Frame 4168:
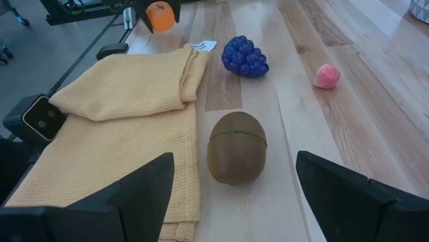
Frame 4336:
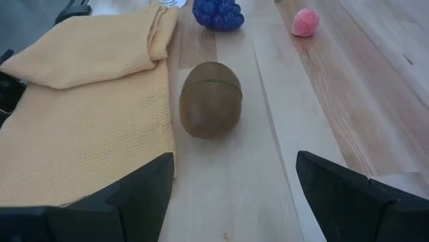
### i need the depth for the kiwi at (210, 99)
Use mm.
160 mm

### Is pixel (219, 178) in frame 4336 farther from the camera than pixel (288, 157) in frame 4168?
no

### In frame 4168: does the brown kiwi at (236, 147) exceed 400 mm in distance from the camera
no

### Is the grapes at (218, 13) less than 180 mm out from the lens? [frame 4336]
no

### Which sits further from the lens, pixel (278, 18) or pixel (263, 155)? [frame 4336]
pixel (278, 18)

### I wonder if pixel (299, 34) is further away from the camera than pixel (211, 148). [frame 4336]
yes

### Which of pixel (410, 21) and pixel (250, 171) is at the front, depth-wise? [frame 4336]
pixel (250, 171)

